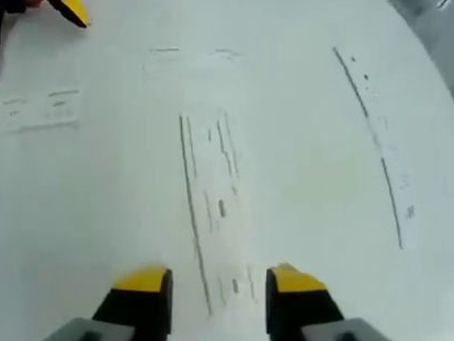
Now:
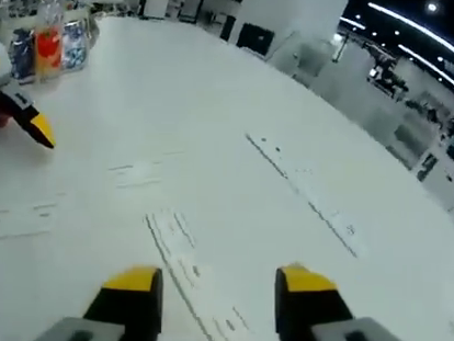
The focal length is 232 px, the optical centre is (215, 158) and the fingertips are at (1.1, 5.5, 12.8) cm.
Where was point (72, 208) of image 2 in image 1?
[96, 97]
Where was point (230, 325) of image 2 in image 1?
[235, 286]
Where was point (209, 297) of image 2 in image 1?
[226, 248]
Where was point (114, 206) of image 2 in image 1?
[145, 99]
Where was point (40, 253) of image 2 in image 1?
[50, 149]
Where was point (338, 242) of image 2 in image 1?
[392, 221]
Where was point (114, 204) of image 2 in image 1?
[147, 96]
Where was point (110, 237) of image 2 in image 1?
[130, 138]
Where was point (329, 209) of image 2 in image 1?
[399, 177]
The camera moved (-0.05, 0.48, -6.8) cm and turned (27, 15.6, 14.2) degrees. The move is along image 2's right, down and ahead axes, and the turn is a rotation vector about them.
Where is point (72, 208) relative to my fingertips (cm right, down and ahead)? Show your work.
In image 1: (96, 97)
Lens distortion: too large to triangulate
Estimated depth ≈ 21.3 cm
Right of the camera ≈ -15.5 cm
Down from the camera ≈ 5.5 cm
From the fingertips = (right, down, depth) − fingertips = (-15.5, 5.5, 21.3) − (1.1, 5.5, 12.8) = (-16.6, 0.0, 8.5) cm
If I closed now, would that point be between the fingertips? no
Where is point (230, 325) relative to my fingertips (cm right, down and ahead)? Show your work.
In image 1: (235, 286)
Lens distortion: too large to triangulate
Estimated depth ≈ 16.8 cm
Right of the camera ≈ 1.3 cm
Down from the camera ≈ 14.9 cm
From the fingertips = (right, down, depth) − fingertips = (1.3, 14.9, 16.8) − (1.1, 5.5, 12.8) = (0.2, 9.4, 4.0) cm
If I closed now, would that point be between the fingertips? no
